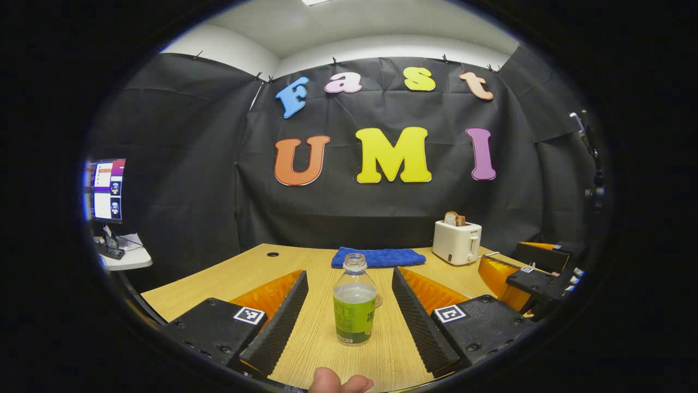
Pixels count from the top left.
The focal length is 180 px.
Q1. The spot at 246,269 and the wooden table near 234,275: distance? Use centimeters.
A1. approximately 6.2cm

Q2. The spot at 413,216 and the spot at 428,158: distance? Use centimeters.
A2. approximately 30.4cm

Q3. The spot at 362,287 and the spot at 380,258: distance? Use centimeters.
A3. approximately 40.8cm

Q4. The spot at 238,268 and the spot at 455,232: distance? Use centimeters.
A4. approximately 72.4cm

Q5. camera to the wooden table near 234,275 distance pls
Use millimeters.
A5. approximately 391mm

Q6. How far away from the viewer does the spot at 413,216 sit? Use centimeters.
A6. approximately 69.3cm

